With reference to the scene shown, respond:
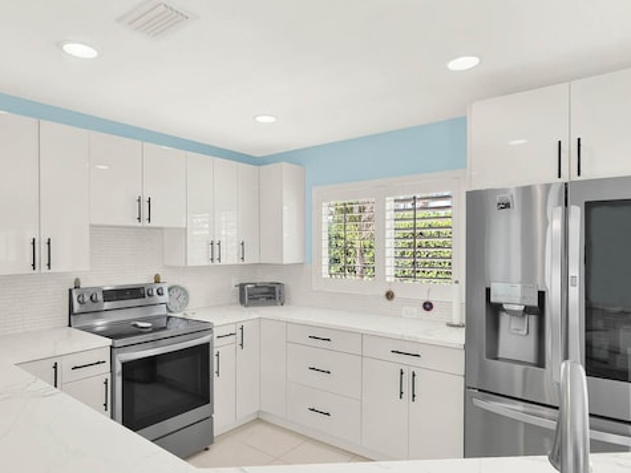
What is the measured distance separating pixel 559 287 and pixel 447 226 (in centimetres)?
111

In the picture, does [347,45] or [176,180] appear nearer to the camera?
[347,45]

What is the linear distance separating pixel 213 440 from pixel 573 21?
318 centimetres

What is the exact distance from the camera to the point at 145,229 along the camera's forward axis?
331cm

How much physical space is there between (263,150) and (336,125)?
1.03m

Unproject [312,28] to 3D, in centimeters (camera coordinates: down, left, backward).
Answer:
(-88, 2, -182)

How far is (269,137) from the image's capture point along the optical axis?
3560mm

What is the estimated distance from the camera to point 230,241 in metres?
3.62

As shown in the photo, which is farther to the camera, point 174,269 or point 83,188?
point 174,269

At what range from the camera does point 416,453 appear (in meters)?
2.71

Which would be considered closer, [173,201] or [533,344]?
[533,344]

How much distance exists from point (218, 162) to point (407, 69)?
5.94 feet

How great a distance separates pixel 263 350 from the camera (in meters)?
3.43

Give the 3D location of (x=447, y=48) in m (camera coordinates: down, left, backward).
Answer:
(-0.88, -0.60, -2.05)

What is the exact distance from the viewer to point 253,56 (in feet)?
6.70

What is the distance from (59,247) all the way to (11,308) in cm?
54

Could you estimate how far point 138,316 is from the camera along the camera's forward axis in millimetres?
3148

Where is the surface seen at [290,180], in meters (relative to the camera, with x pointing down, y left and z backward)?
(-0.51, 0.24, -3.85)

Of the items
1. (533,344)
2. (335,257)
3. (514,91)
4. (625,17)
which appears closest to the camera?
(625,17)

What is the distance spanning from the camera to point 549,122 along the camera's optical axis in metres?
2.31

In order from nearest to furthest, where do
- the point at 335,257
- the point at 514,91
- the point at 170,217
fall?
the point at 514,91 → the point at 170,217 → the point at 335,257

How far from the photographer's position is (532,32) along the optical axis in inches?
75.8

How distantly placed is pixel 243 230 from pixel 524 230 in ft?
7.43
